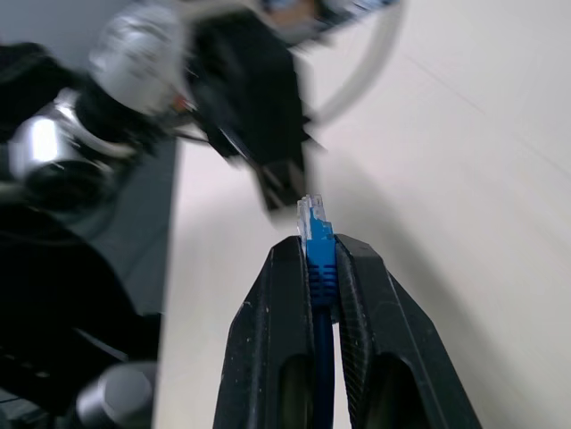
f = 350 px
In this photo, of the spot at pixel (311, 246) and the spot at pixel (240, 20), the one closer to the camera is the spot at pixel (311, 246).
Measured from the camera, the spot at pixel (377, 289) is 0.07 m away.
As for the spot at pixel (294, 161) and the spot at pixel (446, 290), the farther away is the spot at pixel (446, 290).
